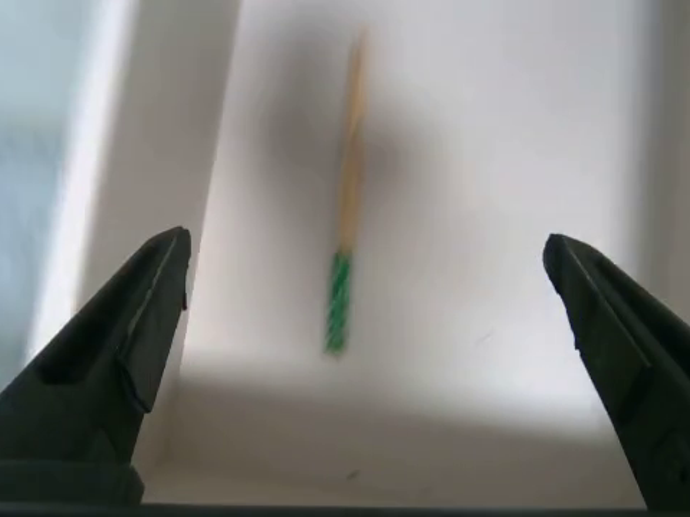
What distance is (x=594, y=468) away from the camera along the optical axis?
334 millimetres

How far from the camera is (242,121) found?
362mm

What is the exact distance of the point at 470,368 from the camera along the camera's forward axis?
35.2 cm

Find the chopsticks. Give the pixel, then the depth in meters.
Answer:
(345, 216), 0.360 meters

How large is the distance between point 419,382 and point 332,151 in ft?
0.614

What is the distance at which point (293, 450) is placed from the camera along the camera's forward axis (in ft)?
1.137

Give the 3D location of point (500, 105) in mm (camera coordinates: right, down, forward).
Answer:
(115, -113, 348)

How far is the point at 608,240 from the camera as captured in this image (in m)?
0.343

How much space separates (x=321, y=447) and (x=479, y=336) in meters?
0.144

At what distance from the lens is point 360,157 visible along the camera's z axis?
356 mm

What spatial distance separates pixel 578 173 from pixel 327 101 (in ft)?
0.644

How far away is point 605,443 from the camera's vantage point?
0.336 metres

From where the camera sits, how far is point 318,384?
35.4cm

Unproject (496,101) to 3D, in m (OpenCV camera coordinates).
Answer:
(0.112, -0.116, 0.347)

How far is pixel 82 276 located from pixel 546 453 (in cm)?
32.4
